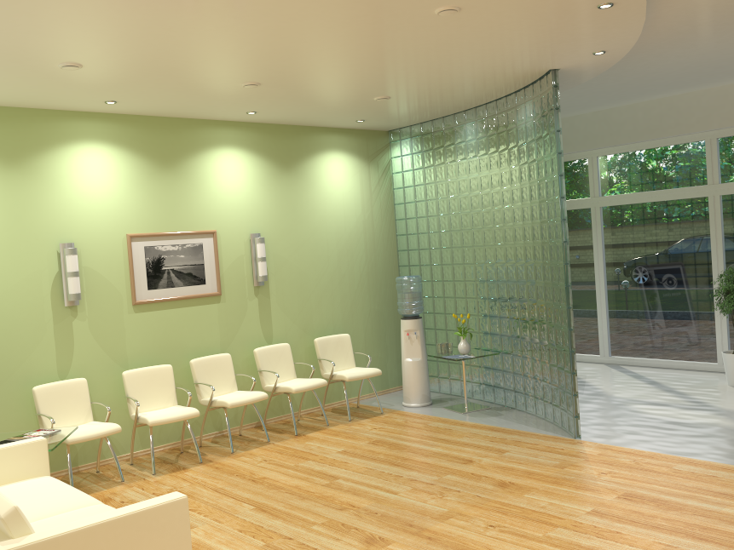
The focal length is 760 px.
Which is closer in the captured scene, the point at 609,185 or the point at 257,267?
the point at 257,267

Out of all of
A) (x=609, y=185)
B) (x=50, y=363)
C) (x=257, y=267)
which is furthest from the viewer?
(x=609, y=185)

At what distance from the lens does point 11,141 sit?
666cm

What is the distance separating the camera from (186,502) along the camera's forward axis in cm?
369

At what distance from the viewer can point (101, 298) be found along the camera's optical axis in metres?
7.18

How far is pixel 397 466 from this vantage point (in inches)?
253

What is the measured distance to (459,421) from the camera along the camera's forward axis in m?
7.87

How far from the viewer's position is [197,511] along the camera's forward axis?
18.6ft

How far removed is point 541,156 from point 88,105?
4.25 m

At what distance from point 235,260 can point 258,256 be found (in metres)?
0.25

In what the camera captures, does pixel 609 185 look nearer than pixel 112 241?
No

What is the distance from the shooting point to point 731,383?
339 inches

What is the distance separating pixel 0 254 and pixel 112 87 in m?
1.80

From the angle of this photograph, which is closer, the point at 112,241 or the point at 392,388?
the point at 112,241

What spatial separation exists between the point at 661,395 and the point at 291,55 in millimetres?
5592

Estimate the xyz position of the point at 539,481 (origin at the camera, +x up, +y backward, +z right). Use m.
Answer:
(-1.58, -5.79, 1.32)

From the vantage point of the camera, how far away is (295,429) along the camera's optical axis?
778 centimetres

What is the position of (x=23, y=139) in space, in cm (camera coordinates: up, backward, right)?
(121, -673, -307)

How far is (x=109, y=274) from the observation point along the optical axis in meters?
7.23

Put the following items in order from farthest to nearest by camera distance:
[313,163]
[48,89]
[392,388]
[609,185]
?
[609,185]
[392,388]
[313,163]
[48,89]

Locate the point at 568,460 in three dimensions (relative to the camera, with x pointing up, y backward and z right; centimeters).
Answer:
(-154, -628, 167)

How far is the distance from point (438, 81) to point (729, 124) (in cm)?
424

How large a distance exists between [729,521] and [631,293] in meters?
5.83
